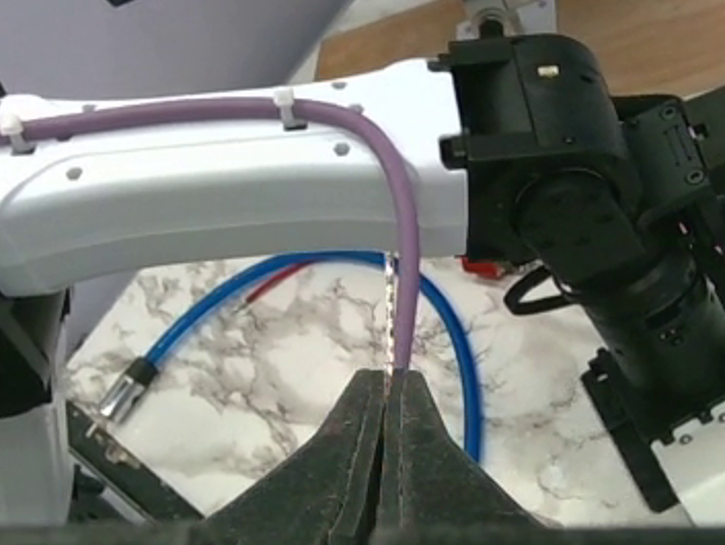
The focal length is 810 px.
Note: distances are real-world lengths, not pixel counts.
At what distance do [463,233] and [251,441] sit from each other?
41.5cm

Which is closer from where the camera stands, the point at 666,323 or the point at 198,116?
the point at 198,116

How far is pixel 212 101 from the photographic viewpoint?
0.293m

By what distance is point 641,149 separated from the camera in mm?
305

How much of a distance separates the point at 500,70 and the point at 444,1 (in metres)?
0.584

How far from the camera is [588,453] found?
0.509 meters

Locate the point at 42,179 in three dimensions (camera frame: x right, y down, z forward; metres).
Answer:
(-0.109, -0.032, 0.284)

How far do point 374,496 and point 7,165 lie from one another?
0.244 metres

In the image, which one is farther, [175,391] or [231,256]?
[175,391]

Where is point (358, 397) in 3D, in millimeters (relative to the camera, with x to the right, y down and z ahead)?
(0, 20, 127)

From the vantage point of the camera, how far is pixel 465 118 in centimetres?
28.9

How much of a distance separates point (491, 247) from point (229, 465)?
42.1 cm

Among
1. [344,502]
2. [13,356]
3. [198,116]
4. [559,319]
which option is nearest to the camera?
[344,502]

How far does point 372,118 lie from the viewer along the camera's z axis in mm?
287

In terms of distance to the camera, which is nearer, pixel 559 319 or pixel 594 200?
pixel 594 200

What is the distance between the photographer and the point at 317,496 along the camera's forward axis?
8.8cm

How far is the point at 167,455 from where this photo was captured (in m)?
0.694

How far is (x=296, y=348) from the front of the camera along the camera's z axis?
0.688m

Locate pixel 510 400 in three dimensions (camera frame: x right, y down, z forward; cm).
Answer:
(10.4, 8.9, 55.9)

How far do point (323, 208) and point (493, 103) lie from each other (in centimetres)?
7.1

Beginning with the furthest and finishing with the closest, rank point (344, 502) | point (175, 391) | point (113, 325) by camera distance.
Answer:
point (113, 325) → point (175, 391) → point (344, 502)

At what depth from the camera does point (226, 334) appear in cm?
74.1

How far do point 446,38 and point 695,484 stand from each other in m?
0.576
